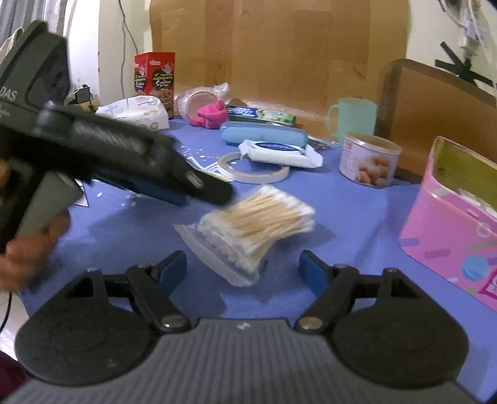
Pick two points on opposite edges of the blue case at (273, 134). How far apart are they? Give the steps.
Real size ≈ 13.8 cm
Opposite edges: (220, 131), (307, 136)
Size in pixels = √((307 − 220)² + (136 − 131)²) = 87 px
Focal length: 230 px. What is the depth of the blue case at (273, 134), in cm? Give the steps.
Depth = focal length × real size ÷ size in pixels = 230 × 13.8 ÷ 87 = 36.5 cm
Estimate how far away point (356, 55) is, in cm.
39.1
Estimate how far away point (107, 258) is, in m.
0.147
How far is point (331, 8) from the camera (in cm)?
35.7
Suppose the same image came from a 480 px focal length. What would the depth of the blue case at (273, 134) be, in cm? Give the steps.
Depth = focal length × real size ÷ size in pixels = 480 × 13.8 ÷ 87 = 76.1 cm
